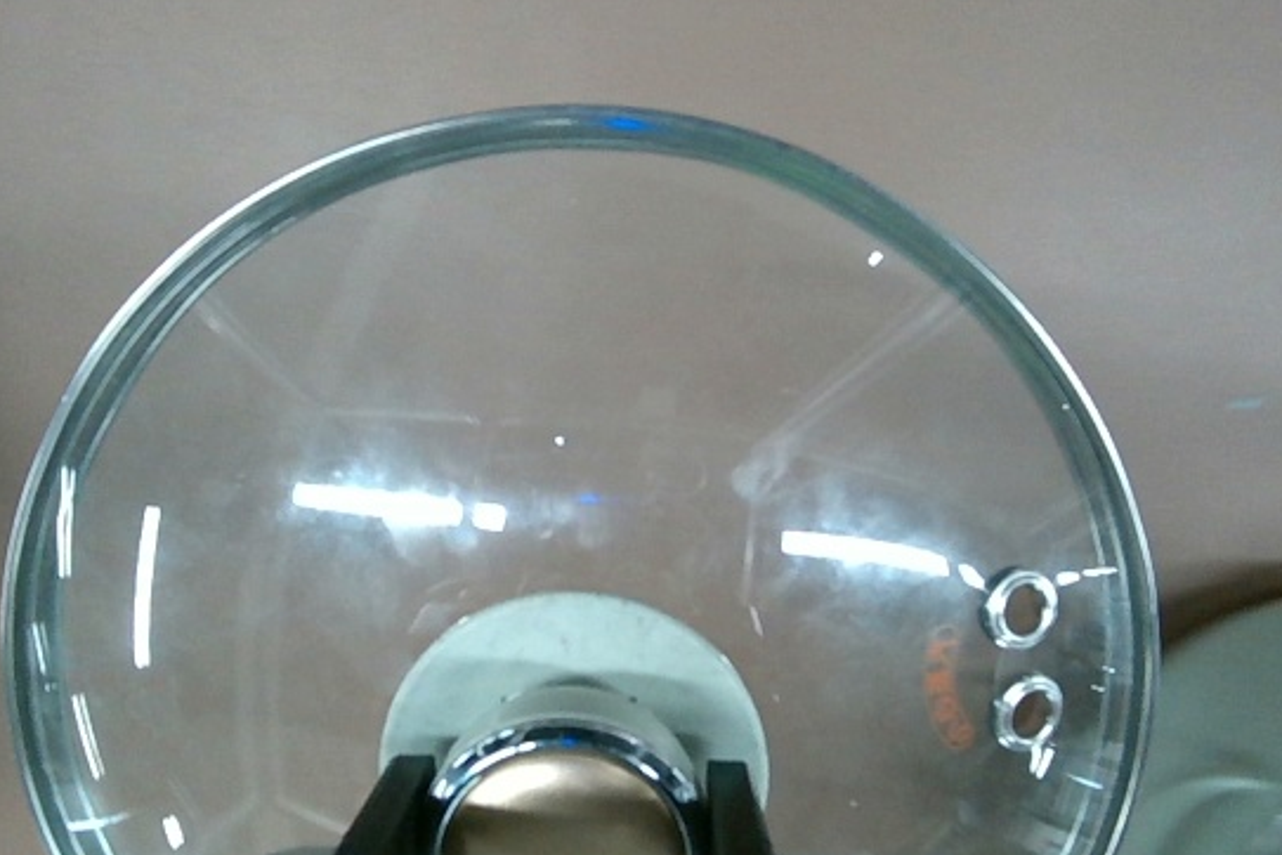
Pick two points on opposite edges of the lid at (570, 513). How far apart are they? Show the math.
Physical size ≈ 24.0 cm
Endpoints: (26, 493), (1142, 536)
Size in the image = √((1142 - 26)² + (536 - 493)²) = 1117 px
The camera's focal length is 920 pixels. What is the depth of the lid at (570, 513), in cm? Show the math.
Depth = focal length × physical size / size in the image = 920 × 24.0 / 1117 = 19.8 cm
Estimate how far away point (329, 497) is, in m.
0.22
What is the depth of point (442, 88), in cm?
42.1
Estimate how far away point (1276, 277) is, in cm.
42.5
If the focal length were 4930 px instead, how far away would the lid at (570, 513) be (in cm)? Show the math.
Depth = focal length × physical size / size in the image = 4930 × 24.0 / 1117 = 105.9 cm
